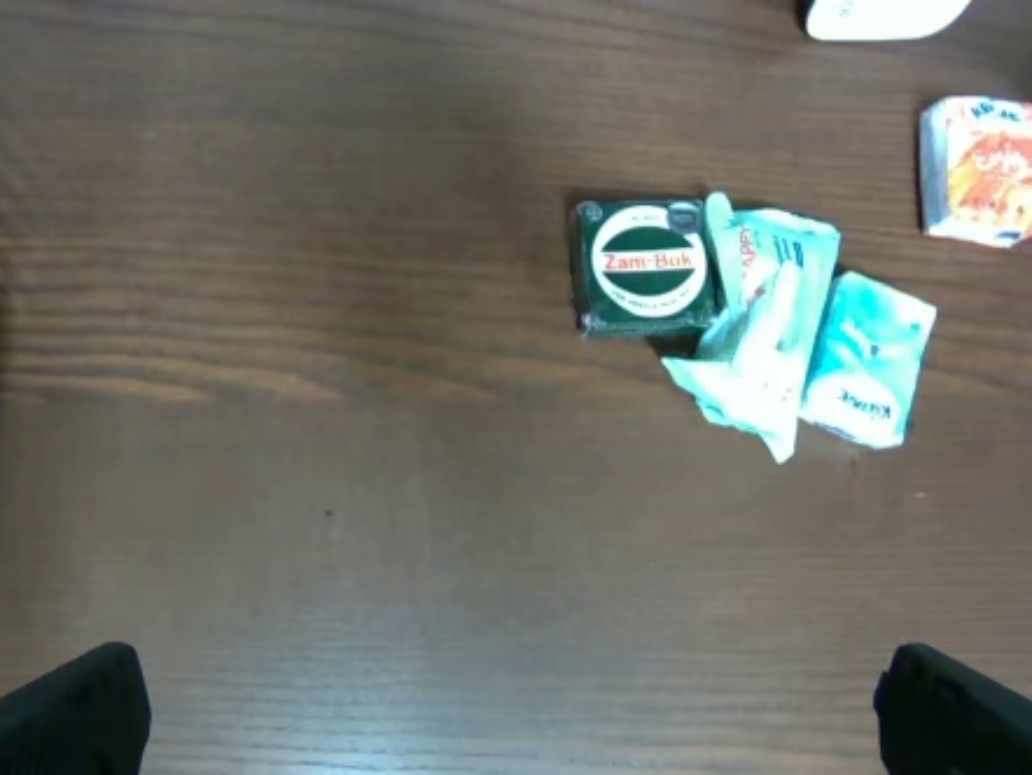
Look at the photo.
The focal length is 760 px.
If the teal packet at pixel [881, 318] were shoved to the left across the picture, would it head toward the middle or the edge? the middle
If you cut the photo in half but wanted to keep the teal packet at pixel [881, 318], which half would you keep, right or left? right
